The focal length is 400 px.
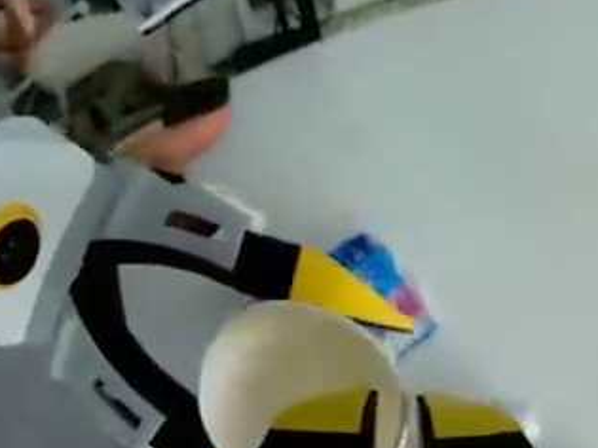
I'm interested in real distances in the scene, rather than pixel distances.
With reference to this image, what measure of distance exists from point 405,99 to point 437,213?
15.9cm

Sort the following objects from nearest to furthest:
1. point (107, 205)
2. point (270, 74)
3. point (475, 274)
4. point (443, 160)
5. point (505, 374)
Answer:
point (107, 205)
point (505, 374)
point (475, 274)
point (443, 160)
point (270, 74)

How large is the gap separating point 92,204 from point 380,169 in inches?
11.87

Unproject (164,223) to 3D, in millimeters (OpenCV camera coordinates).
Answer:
(-52, 0, 149)

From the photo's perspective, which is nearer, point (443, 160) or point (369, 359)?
point (369, 359)

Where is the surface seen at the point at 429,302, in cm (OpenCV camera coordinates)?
(10.3, 6.4, 30.7)

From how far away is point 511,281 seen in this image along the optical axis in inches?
11.56

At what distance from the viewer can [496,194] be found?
1.111ft

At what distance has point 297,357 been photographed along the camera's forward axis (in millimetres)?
131

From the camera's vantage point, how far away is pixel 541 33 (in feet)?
1.46

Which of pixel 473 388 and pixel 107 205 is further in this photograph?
pixel 473 388

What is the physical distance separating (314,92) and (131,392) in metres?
0.42

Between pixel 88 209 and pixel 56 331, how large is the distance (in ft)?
0.17

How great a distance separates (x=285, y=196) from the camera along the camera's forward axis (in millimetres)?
404

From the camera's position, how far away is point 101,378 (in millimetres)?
139

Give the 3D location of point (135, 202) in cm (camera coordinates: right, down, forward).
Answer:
(-6.6, -0.8, 15.2)

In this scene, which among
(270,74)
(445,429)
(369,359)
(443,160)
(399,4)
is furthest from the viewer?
(399,4)

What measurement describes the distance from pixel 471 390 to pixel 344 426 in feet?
0.73

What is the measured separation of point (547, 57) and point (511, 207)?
25.4 centimetres

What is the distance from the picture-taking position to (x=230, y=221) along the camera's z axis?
14.8 cm

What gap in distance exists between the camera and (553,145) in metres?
0.35

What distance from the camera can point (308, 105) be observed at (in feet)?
1.54

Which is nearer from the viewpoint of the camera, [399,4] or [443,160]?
[443,160]
